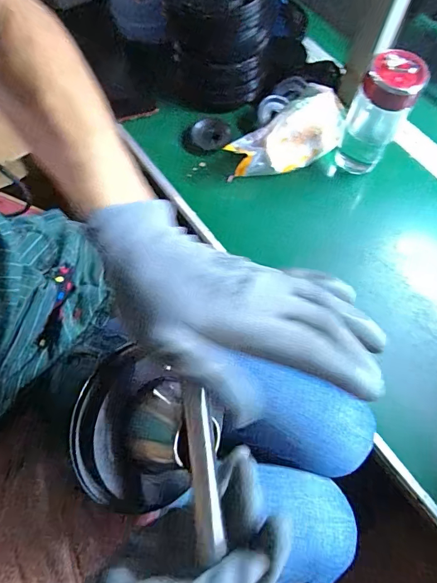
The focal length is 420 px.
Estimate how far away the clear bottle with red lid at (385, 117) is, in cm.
54.8
